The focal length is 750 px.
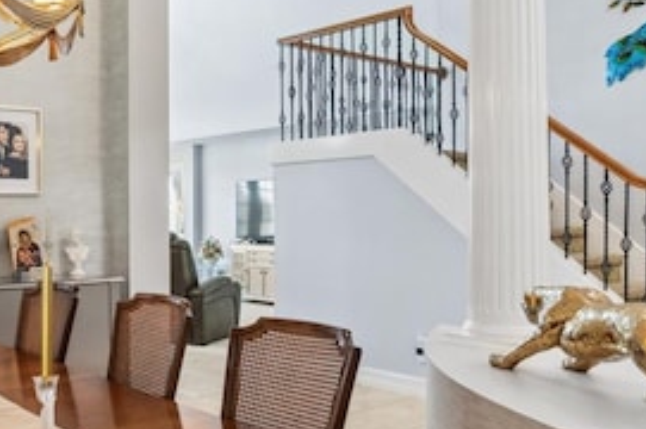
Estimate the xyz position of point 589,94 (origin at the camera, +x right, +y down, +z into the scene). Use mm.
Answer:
(1889, -882, 6120)

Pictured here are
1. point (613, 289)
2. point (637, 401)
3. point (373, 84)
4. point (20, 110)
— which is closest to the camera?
point (637, 401)

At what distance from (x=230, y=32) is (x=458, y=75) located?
4.21 m

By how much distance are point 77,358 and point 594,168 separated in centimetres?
408

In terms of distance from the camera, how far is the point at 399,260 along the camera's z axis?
561cm

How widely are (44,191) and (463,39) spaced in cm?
436

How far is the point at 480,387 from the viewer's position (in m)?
2.16

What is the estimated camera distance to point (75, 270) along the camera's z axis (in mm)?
4481

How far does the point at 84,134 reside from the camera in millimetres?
4664

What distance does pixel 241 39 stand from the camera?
10123 mm

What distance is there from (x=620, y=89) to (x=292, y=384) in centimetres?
477

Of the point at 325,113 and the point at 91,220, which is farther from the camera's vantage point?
the point at 325,113

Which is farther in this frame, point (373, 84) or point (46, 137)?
point (373, 84)

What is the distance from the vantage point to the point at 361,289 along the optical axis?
5.85 meters

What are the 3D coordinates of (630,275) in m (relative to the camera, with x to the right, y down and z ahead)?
(2.00, 0.42, 5.65)

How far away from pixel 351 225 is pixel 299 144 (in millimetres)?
829

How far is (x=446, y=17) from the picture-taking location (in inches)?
294

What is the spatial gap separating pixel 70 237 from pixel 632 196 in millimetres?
3972

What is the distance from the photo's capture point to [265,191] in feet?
35.5

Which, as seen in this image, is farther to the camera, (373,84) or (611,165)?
(373,84)

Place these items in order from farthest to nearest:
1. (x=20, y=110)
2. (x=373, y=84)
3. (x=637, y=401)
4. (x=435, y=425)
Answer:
(x=373, y=84) > (x=20, y=110) > (x=435, y=425) > (x=637, y=401)

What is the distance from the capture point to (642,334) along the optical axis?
1772 millimetres

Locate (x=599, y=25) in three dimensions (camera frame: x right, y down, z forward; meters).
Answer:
(1.93, -1.37, 6.05)
